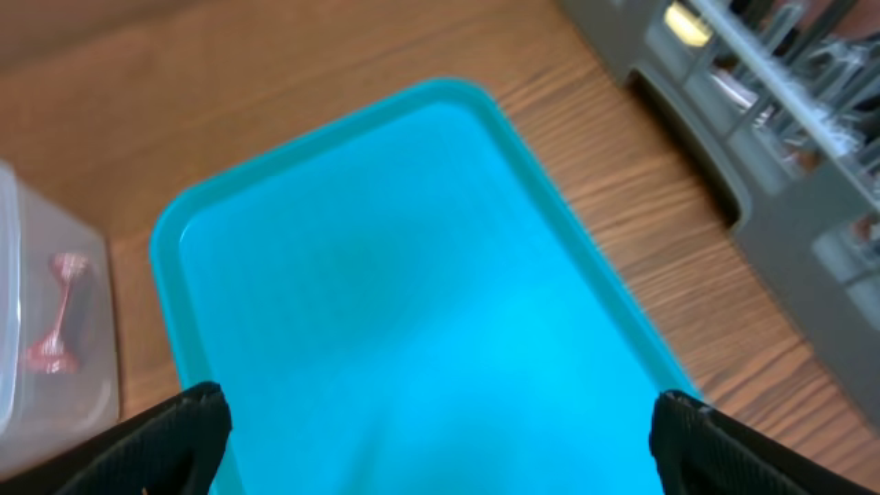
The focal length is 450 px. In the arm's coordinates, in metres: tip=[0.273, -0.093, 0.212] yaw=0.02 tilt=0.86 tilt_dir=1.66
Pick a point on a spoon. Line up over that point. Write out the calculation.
Spoon: at (50, 359)
Going straight down, the gripper lands at: (463, 429)
Offset right in the picture ≈ -0.238 m
Offset up in the picture ≈ 0.034 m
Picture right, in the arm's axes = (cos(yaw), sin(yaw)) = (cos(0.02), sin(0.02)) = (1.000, 0.020)
Picture up, in the arm's axes = (-sin(yaw), cos(yaw)) = (-0.020, 1.000)
Move = offset right · picture right + offset up · picture up = -0.238 · (1.000, 0.020) + 0.034 · (-0.020, 1.000) = (-0.239, 0.029) m
Target = tip + move = (0.273, -0.093) + (-0.239, 0.029) = (0.034, -0.064) m
Length of the move = √((-0.239)² + 0.029²) = 0.241 m
Already lined up (within 0.02 m)? 0.241 ≥ 0.02, so no
